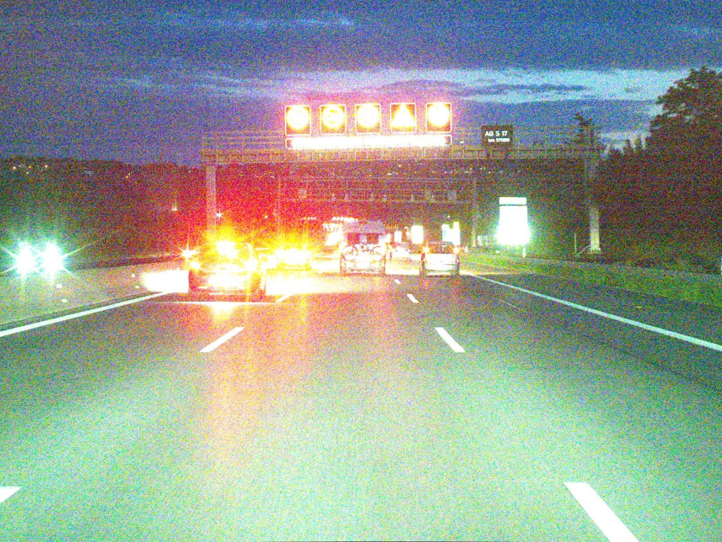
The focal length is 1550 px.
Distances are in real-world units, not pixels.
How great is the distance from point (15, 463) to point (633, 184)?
234ft

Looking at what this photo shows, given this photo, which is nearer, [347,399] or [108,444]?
[108,444]

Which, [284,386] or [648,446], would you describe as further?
[284,386]

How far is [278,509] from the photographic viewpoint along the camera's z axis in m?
8.69

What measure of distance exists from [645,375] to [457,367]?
7.20ft

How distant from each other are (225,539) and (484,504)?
171cm

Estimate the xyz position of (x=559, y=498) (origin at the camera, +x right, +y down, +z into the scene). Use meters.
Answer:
(1.18, 1.35, 9.23)

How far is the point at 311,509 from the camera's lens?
8.77 metres

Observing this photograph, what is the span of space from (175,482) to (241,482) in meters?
0.44

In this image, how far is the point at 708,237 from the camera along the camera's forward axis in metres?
64.2

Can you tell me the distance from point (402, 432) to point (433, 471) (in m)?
2.05

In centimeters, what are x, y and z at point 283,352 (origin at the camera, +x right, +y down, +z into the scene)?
(-103, 108, 2064)

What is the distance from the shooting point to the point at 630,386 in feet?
53.7

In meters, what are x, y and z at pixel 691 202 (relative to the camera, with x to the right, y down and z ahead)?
(13.64, -2.81, 63.75)

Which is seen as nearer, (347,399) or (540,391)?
(347,399)

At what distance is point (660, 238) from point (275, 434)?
221ft

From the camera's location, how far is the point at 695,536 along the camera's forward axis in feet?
26.4

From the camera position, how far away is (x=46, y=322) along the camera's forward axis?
27.2 metres

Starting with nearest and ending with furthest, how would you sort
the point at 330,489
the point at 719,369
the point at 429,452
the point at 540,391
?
1. the point at 330,489
2. the point at 429,452
3. the point at 540,391
4. the point at 719,369

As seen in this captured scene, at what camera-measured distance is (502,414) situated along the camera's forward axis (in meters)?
13.5

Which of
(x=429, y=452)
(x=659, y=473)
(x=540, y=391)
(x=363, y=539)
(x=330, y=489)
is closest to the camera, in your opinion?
(x=363, y=539)

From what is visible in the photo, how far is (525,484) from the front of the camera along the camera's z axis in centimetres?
978

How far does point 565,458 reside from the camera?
35.5 ft
